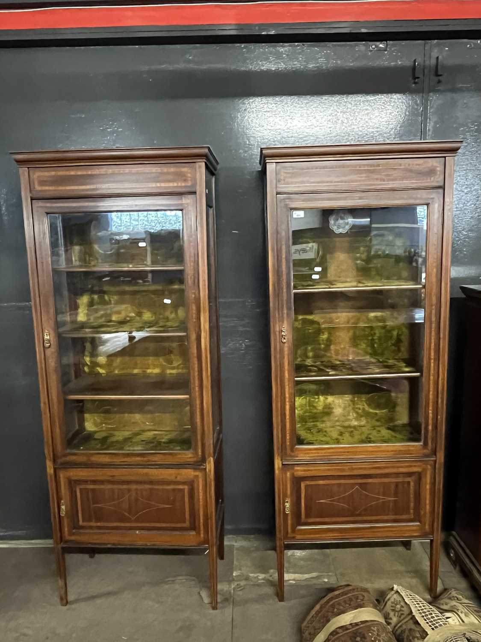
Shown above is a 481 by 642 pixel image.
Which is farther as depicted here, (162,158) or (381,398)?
(381,398)

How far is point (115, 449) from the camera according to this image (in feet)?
6.40

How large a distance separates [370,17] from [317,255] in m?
1.06

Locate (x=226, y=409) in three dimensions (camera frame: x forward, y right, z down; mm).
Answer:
(2316, -73, 456)

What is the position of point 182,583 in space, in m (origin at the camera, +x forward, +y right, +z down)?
(2.11, -0.27, 1.23)

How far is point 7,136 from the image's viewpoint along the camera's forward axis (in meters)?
2.19

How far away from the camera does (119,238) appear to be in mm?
1930

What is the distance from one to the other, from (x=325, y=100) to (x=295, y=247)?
82 cm

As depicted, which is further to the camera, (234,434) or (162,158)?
(234,434)

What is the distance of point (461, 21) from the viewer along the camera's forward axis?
1957 millimetres

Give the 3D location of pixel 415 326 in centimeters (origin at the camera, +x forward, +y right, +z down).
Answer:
(193, 75, 2)

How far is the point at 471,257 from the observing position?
2229 millimetres

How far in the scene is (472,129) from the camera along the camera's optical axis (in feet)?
7.09

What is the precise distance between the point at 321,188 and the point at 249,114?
2.16 ft

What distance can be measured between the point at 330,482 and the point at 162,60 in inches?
81.9

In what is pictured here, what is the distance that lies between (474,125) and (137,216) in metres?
1.66

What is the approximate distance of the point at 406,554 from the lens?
226 cm

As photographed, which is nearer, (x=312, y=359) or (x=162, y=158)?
(x=162, y=158)

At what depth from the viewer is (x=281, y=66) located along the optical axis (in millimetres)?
2107

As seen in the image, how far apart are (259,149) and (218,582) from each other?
6.72 ft

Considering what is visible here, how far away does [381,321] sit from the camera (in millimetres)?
2041
